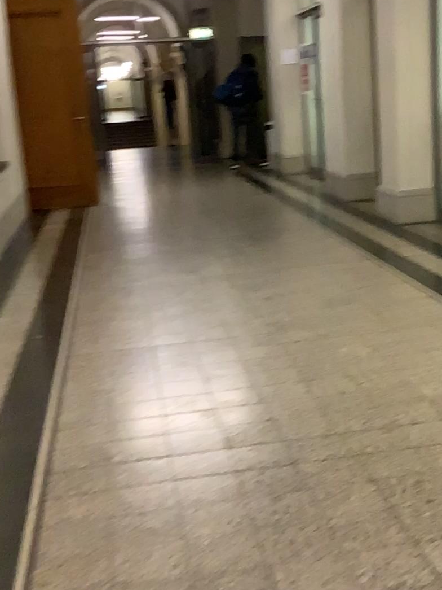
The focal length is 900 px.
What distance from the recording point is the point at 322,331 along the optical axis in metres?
4.43

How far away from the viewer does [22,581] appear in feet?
7.81

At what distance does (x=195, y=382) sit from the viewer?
151 inches

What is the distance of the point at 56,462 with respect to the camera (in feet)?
10.2

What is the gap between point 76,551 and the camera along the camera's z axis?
2.50m

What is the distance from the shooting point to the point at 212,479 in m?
2.89

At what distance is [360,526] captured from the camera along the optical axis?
8.23ft

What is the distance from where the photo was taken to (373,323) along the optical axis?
451 cm

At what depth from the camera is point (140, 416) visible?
11.4ft
